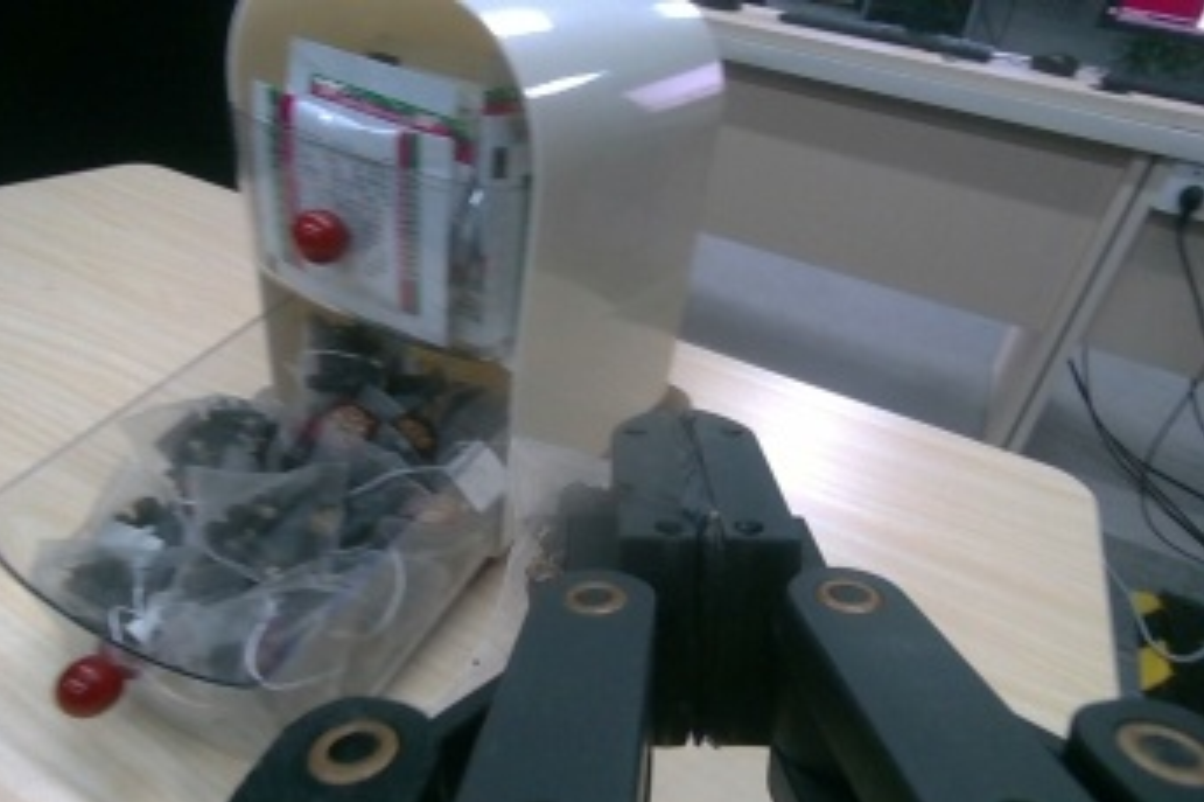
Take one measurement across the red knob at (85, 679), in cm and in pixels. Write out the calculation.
True span ≈ 1.6 cm
Opposite edges: (70, 664), (110, 704)
Apparent span = √((110 − 70)² + (704 − 664)²) = 57 px
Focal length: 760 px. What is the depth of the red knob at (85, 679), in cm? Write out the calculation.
Depth = focal length × true span / apparent span = 760 × 1.6 / 57 = 21.3 cm
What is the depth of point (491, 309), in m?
0.254
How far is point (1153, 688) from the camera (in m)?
1.230
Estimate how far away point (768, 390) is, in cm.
47.7
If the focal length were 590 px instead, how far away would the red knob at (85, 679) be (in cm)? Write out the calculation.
Depth = focal length × true span / apparent span = 590 × 1.6 / 57 = 16.6 cm
